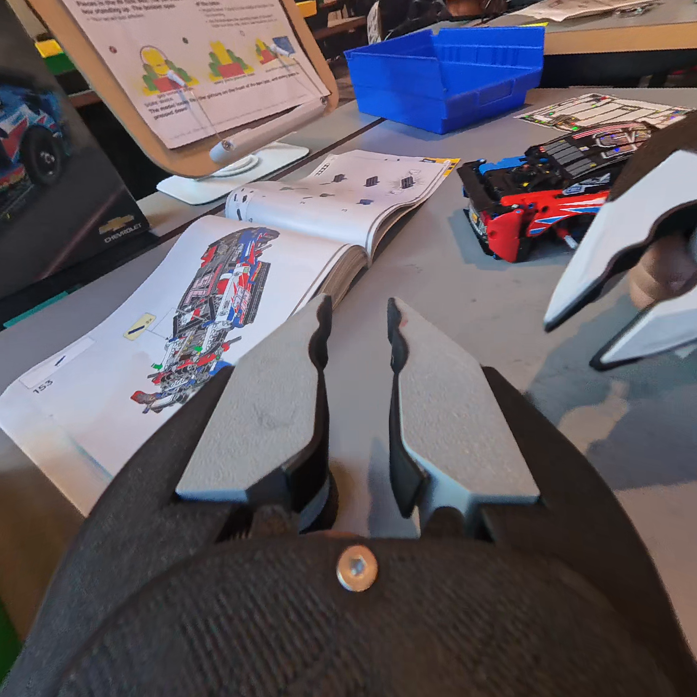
(1) In this picture, how far from the camera is the surface at (45, 453)? Give it in centimeters. Format: JSON
Solution: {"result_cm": 23.7}
(2) How far away does the surface at (57, 499) sit from the point where this was shot? Give it in centimeters. Format: JSON
Solution: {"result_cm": 21.4}
(3) What depth does the camera see the surface at (228, 187) at? Give it in centimeters. Format: JSON
Solution: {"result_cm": 50.3}
(4) Does the surface at (497, 57) appear closer to the camera than the surface at (2, 307) in this picture? Format: JSON
Solution: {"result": false}
(5) The surface at (589, 427) — depth? Give it in centimeters. Format: JSON
Solution: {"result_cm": 18.6}
(6) What's the length of the vector from the surface at (228, 187) to the surface at (45, 453)? Give it in centimeters. Format: JSON
Solution: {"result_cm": 41.0}
